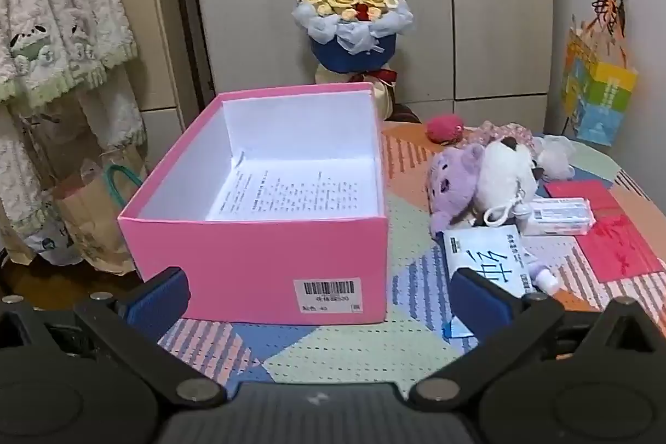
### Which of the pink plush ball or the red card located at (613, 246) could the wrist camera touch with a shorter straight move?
The red card.

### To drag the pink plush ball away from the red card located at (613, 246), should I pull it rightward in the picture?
No.

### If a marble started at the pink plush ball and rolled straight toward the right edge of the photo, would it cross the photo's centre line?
No.

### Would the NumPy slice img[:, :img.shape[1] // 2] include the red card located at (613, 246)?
No.

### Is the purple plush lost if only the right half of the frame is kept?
No.

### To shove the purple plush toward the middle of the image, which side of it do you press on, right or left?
Right.

